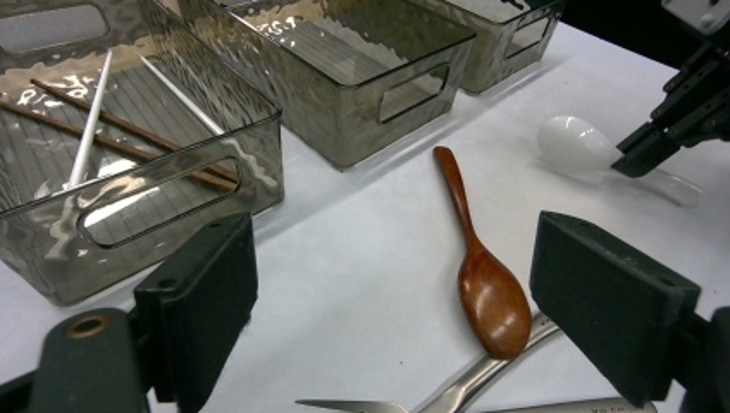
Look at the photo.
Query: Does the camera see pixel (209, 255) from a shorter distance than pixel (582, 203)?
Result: Yes.
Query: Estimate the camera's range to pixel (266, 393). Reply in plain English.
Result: Looks like 19.0 cm.
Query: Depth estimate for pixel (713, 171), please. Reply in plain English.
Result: It's roughly 34.4 cm from the lens.
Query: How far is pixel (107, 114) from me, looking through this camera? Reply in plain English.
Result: It's roughly 31.5 cm from the lens.
